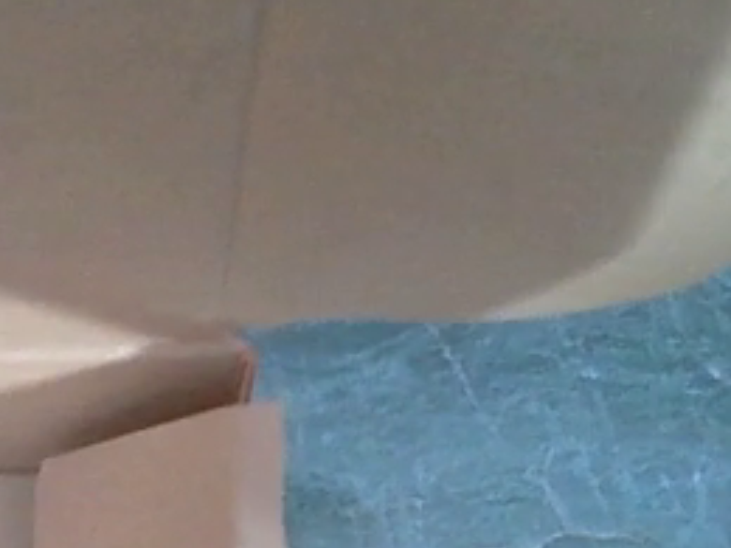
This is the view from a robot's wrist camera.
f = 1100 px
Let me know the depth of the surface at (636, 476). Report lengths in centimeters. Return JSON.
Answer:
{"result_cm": 16}
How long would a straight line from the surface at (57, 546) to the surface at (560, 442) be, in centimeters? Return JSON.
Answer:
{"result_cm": 7}
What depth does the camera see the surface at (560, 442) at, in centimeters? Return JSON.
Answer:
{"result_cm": 15}
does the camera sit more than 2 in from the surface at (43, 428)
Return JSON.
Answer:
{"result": true}
